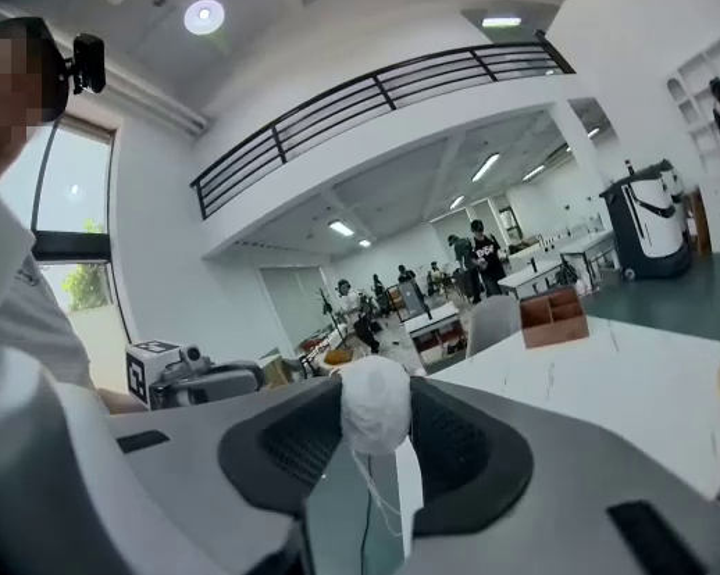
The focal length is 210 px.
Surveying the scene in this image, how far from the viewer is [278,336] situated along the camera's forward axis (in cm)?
373.5

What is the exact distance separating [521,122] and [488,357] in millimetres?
4119

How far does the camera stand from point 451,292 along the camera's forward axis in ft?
17.63

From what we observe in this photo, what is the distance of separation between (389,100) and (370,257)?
3.90 m

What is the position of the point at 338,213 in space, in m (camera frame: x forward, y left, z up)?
(3.880, 0.425, 1.415)

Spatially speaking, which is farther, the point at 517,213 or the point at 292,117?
the point at 517,213

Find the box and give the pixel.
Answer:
(553, 317)

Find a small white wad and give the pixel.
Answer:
(378,397)

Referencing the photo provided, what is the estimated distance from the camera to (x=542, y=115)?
203.6cm

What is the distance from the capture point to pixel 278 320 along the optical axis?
3812 mm

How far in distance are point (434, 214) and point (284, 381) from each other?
5.06 m

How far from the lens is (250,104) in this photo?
2515 millimetres

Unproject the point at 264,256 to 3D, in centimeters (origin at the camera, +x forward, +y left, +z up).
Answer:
(418.3, 198.0, 63.3)

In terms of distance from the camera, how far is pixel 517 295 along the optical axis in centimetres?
190.5

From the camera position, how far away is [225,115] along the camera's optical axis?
2.63 meters

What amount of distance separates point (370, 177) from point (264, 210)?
1.63 meters

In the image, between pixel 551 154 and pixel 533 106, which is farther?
pixel 551 154

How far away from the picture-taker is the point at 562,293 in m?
0.49

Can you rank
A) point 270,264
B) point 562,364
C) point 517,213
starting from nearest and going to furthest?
point 562,364 < point 270,264 < point 517,213
